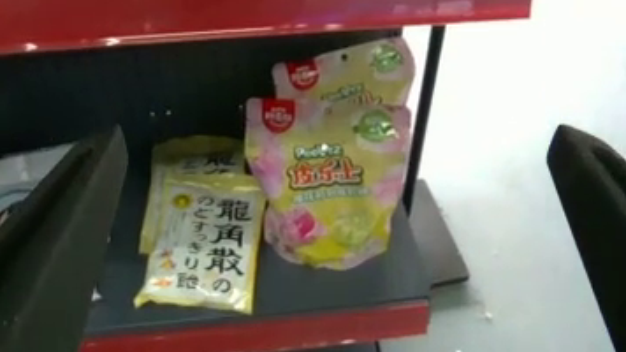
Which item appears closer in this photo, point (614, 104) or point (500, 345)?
point (500, 345)

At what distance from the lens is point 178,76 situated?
77.9 cm

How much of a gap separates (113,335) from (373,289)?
0.981 ft

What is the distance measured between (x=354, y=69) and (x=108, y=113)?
0.369 meters

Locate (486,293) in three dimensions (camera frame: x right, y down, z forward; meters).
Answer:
(0.380, 0.257, 1.295)

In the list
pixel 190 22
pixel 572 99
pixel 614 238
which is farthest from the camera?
pixel 572 99

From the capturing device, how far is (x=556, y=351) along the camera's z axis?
121.0cm

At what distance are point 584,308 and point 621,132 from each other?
2.153 ft

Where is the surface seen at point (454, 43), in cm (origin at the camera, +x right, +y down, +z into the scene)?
(46.4, -43.5, 191.4)

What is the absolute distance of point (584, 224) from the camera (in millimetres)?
115

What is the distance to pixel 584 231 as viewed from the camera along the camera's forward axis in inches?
4.52

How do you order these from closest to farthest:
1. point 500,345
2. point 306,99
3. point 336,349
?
point 306,99
point 336,349
point 500,345

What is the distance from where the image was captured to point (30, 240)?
9.2 cm

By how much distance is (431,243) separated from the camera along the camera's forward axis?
4.431 feet

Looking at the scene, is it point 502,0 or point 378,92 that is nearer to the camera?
point 502,0

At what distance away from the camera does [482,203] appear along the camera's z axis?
1.479 m

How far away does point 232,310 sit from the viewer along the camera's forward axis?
65.4 cm

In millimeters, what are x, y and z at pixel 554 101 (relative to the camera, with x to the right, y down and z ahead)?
(724, -224, 1763)

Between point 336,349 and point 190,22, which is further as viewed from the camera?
point 336,349

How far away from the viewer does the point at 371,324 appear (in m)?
0.680

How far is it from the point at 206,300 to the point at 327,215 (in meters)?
0.166

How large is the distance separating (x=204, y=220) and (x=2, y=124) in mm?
323
